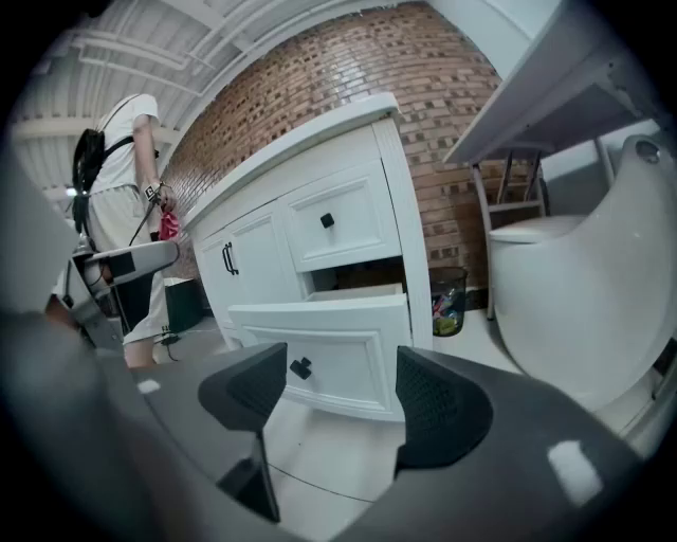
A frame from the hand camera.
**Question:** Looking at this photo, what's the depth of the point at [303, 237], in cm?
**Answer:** around 41 cm

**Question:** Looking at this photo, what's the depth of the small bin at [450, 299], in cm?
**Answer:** around 54 cm

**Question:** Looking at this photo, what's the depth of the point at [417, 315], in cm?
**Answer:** around 35 cm

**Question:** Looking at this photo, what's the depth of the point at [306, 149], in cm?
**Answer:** around 35 cm

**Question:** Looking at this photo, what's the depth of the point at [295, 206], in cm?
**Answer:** around 40 cm

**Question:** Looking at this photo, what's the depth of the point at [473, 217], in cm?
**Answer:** around 59 cm

